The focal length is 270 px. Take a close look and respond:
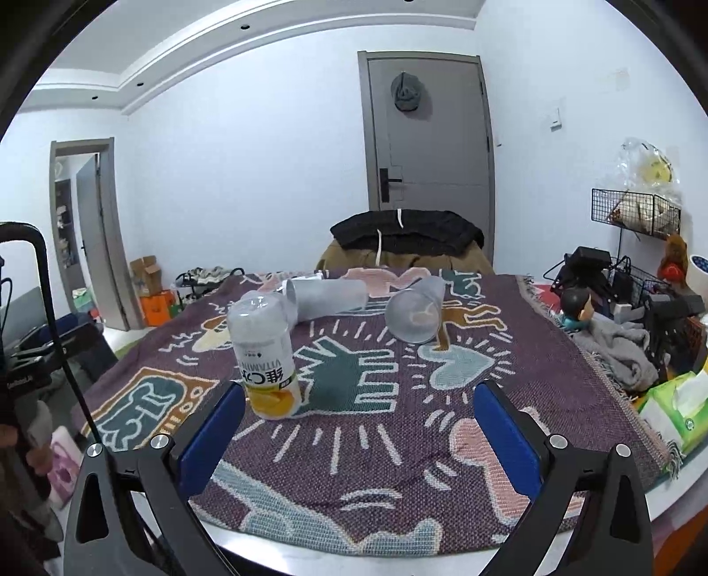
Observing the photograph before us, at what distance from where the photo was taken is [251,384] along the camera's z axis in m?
0.261

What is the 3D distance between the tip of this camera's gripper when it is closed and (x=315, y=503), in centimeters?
14.8

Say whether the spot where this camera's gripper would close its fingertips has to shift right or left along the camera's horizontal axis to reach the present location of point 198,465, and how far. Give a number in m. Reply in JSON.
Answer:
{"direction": "left", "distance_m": 0.051}

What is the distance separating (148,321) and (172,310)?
48.8cm

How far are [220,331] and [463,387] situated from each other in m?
0.449

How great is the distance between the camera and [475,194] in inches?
65.88

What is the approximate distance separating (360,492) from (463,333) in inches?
12.38

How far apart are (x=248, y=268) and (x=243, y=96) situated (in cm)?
143.3

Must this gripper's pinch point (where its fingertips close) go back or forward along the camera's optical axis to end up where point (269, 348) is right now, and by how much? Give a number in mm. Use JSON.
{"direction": "forward", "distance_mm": 119}

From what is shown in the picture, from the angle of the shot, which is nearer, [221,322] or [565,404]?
[565,404]

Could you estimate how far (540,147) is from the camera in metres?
0.919

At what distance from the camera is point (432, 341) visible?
41.9cm

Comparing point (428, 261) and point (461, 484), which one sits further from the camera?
point (428, 261)

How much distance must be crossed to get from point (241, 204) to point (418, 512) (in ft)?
7.106

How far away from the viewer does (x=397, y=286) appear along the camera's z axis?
64.5 cm

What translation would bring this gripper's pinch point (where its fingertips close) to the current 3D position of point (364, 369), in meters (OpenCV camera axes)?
(0.007, 0.052, 0.238)

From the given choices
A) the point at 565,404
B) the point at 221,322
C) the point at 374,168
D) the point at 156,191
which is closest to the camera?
the point at 565,404

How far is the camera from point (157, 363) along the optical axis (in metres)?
0.382

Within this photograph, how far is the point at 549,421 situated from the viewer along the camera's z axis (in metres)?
0.227

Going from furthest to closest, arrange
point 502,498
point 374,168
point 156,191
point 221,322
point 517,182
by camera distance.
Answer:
point 156,191
point 374,168
point 517,182
point 221,322
point 502,498

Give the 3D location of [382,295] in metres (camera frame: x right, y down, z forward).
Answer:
(0.054, -0.020, 0.614)

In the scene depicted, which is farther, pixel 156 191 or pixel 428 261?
pixel 156 191

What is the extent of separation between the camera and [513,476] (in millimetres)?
66

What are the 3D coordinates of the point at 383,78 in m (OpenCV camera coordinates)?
(0.174, -1.563, 1.403)

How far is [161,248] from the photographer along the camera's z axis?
208.0 cm

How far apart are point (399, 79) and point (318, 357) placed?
1.907 m

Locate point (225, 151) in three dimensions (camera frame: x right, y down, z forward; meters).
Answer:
(-1.044, -1.200, 1.705)
